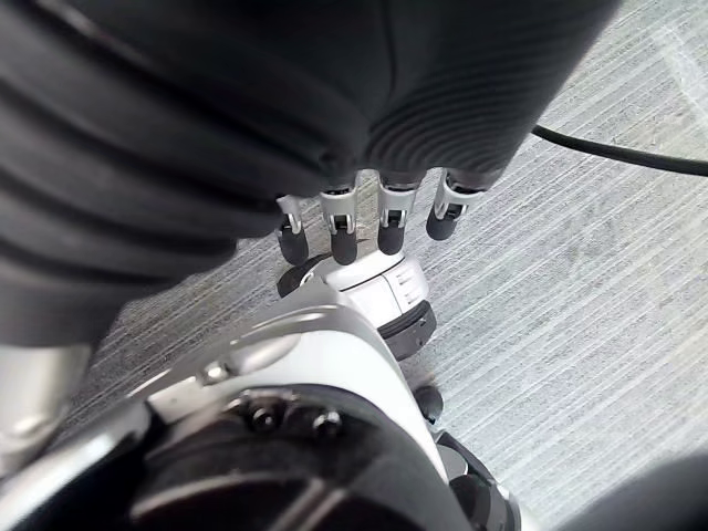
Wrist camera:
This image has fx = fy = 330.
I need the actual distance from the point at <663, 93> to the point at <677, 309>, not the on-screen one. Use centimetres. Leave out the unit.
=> 41
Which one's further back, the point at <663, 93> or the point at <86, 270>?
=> point at <663, 93>
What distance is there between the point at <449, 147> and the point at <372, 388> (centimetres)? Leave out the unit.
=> 7
